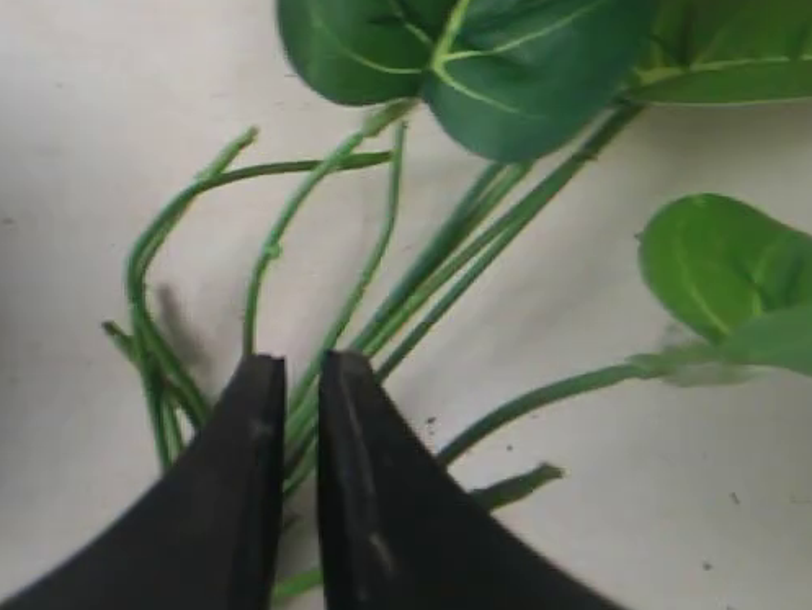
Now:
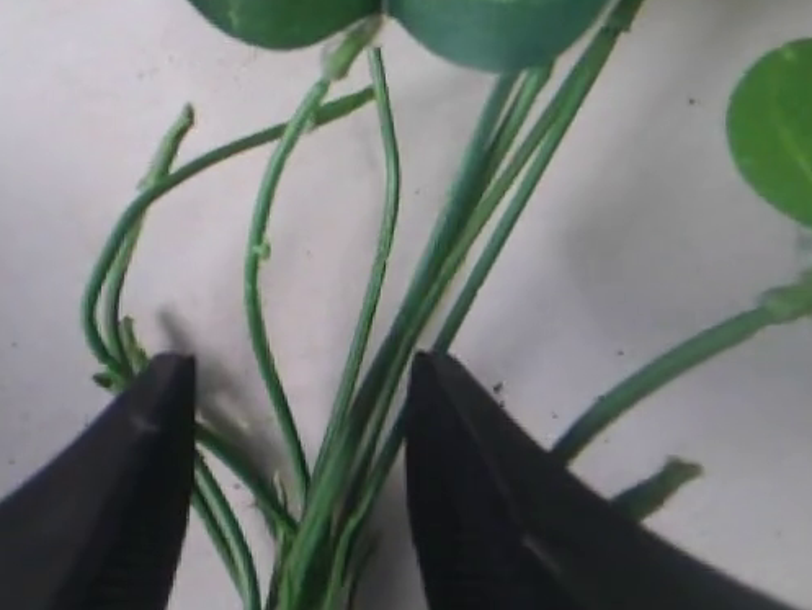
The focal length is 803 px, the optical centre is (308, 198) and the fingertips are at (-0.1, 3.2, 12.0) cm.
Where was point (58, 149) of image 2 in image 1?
[132, 132]
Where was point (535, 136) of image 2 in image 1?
[498, 226]
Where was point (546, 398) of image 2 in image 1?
[464, 416]
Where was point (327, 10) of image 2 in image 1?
[378, 84]
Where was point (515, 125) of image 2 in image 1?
[485, 210]
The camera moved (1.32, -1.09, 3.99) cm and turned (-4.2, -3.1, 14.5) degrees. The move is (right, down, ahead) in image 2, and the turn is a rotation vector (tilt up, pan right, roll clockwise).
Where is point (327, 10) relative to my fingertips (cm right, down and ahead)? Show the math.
Same point in image 1: (378, 84)
Lens distortion: small
Without the rotation = (378, 84) rotated by (4.2, 3.1, -14.5) degrees = (384, 3)
Parallax in x = 384 - 327 = 57 px
Pixels from centre = 384 - 308 = 76 px
Depth = (focal length × move right - pixels from centre × move ahead) / parallax = (803 × 1.32 - 76 × 3.99) / 57 = (1059.96 - 303.24) / 57 = 756.72 / 57 = 13.3 cm
Right of the camera = (x - centre x) × depth / focal length = (327 - 308) × 13.3 / 803 = 0.3 cm
Down from the camera = (y - centre y) × depth / focal length = (10 - 198) × 13.3 / 803 = -3.1 cm
Offset = (right, down, depth) - fingertips = (0.3, -3.1, 13.3) - (-0.1, 3.2, 12.0) = (0.4, -6.3, 1.3) cm
Would the fingertips close on that exact spot? no
